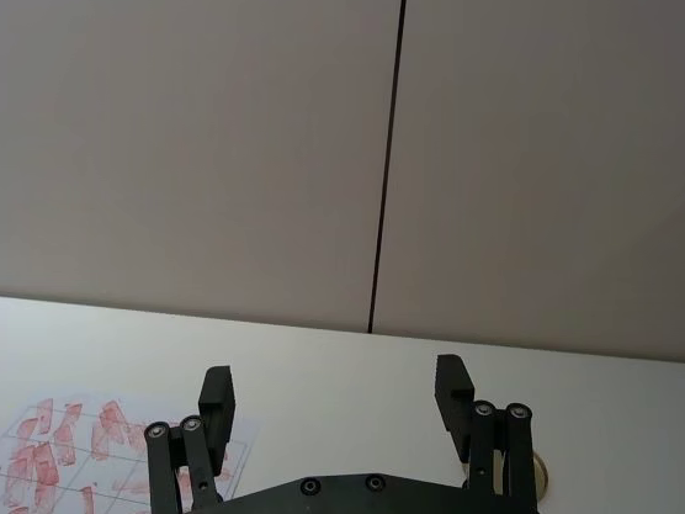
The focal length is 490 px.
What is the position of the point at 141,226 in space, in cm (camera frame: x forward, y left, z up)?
(50.2, 21.3, 3.2)

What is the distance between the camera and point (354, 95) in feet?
1.403

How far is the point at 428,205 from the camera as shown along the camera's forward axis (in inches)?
18.68

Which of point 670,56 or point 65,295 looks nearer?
point 670,56

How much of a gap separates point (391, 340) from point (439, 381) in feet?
1.179

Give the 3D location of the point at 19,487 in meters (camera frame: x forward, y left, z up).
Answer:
(0.337, 0.232, -0.166)

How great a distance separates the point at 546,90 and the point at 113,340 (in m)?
0.469

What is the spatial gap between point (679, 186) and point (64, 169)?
58.9 centimetres

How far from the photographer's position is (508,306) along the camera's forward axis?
52.6 cm

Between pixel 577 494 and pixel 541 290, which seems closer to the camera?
pixel 577 494

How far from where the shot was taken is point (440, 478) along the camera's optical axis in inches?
15.08

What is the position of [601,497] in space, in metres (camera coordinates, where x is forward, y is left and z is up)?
(0.383, -0.200, -0.186)

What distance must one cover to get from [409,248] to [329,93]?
6.81 inches

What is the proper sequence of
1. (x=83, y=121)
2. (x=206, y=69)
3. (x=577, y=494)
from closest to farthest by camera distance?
(x=577, y=494) → (x=206, y=69) → (x=83, y=121)

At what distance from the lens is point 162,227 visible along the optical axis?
0.502 meters

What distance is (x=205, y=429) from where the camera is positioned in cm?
15.1

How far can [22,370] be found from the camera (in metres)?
0.435

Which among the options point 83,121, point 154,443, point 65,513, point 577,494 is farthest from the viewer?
point 83,121

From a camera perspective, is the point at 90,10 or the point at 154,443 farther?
the point at 90,10

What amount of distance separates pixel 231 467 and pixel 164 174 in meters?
0.280

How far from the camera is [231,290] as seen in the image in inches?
21.07

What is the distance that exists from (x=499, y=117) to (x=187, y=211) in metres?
0.312

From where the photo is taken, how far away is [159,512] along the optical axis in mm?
125
